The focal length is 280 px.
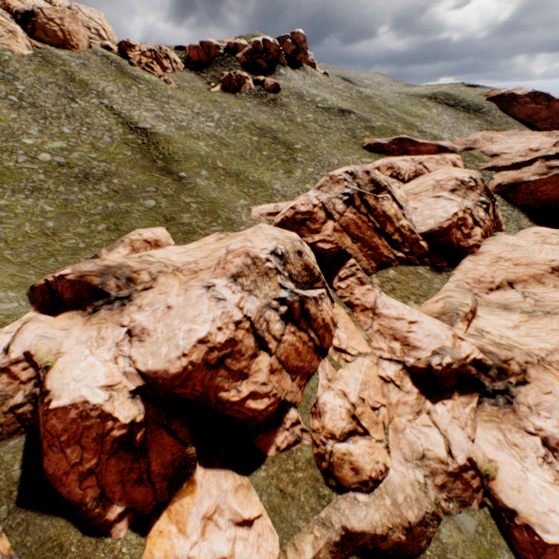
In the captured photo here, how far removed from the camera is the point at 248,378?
1650cm

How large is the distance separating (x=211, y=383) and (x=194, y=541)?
6.91 meters

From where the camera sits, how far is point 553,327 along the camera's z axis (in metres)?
22.6

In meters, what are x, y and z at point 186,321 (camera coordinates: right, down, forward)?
(-5.41, 2.47, 16.27)

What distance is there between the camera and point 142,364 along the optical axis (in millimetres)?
15922

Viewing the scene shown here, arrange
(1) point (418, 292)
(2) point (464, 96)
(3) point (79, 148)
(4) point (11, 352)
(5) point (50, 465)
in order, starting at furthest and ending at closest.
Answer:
1. (2) point (464, 96)
2. (3) point (79, 148)
3. (1) point (418, 292)
4. (4) point (11, 352)
5. (5) point (50, 465)

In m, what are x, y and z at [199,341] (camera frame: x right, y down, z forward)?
(-4.22, 3.30, 14.77)

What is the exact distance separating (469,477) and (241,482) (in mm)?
13304

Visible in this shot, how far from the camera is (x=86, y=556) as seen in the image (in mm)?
12703

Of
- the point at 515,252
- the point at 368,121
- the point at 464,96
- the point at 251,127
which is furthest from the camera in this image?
the point at 464,96

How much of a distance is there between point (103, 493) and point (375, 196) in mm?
31179

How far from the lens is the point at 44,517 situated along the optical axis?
13305 millimetres

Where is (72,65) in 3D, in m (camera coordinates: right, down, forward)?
(-33.07, -34.33, 44.75)

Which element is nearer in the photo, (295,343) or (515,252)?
(295,343)

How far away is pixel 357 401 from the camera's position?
18.4 metres

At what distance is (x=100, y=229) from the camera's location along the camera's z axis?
89.1ft

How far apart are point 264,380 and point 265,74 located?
6878 centimetres

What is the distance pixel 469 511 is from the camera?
16000mm

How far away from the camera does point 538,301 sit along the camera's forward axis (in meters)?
25.9

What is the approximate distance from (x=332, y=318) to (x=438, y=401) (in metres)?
9.27

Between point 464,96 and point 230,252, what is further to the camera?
point 464,96

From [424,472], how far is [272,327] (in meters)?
12.3

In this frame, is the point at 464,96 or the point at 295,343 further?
the point at 464,96
